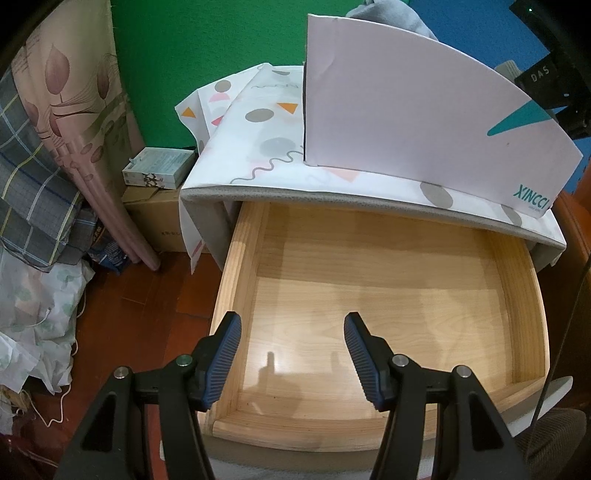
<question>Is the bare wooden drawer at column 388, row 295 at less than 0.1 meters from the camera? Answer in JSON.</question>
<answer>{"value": false}</answer>
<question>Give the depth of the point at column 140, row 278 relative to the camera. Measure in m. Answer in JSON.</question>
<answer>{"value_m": 0.607}</answer>
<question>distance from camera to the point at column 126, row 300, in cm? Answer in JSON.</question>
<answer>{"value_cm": 57.0}</answer>
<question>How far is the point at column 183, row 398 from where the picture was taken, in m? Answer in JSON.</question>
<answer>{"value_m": 0.055}</answer>
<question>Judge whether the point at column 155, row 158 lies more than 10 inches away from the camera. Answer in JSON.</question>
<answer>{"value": true}</answer>
